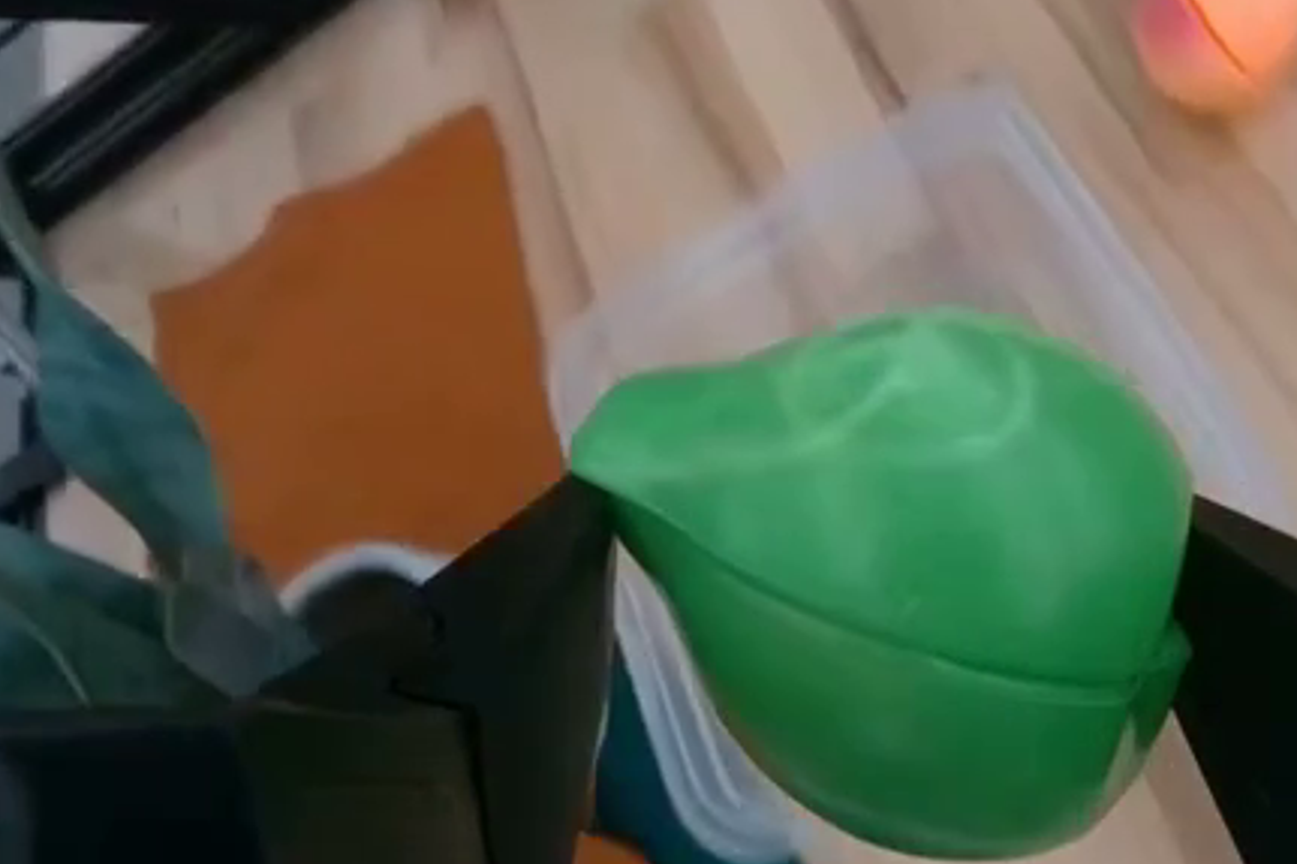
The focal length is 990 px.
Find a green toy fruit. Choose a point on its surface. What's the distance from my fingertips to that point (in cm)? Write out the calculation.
Where the fingertips would meet: pixel (876, 526), depth: about 10.9 cm
Green toy fruit: pixel (886, 579), depth: about 7.7 cm
Ahead = object depth - fingertip depth = 7.7 - 10.9 = -3.2 cm
Right of the fingertips: about -0.2 cm
Down from the fingertips: about -0.1 cm
Total distance = sqrt(ahead^2 + right^2 + down^2) = sqrt((-3.2)^2 + (-0.2)^2 + (-0.1)^2) = 3.2 cm
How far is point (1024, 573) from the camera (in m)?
0.08
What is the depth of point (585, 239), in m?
0.42
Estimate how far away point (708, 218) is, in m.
0.39
